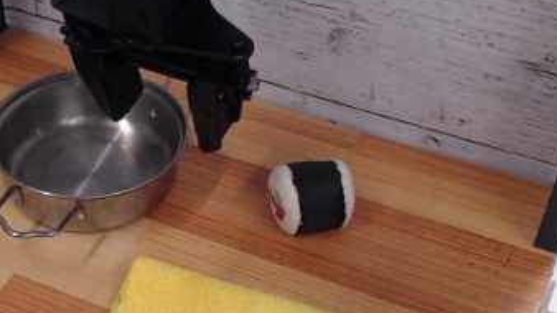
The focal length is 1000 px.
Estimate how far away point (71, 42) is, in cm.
46.0
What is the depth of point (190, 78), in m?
0.447
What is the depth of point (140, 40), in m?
0.431
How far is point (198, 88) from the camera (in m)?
0.433
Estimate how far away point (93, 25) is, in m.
0.458
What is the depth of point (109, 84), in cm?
48.0
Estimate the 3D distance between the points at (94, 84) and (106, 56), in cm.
1.5
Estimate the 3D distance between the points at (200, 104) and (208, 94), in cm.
1.0
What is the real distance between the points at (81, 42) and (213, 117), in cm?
7.1
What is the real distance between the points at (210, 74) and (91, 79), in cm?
6.9
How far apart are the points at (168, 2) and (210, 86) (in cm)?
3.9
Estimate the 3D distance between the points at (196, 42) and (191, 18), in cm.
1.5
